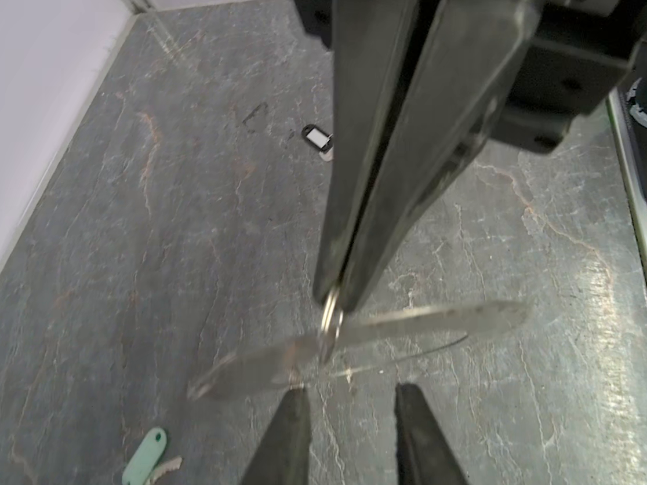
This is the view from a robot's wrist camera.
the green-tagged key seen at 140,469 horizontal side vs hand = left
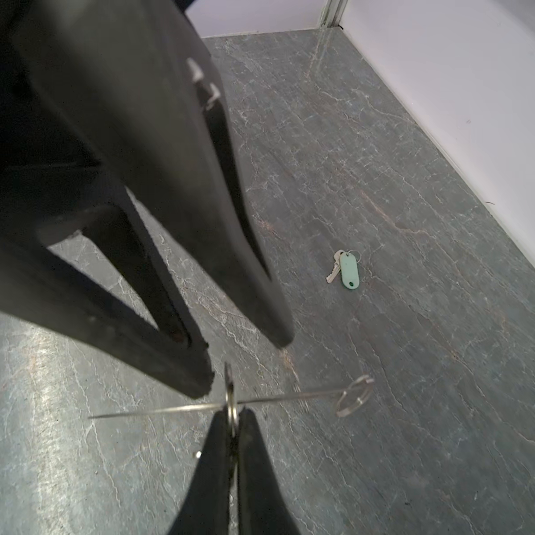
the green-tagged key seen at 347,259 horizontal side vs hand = right
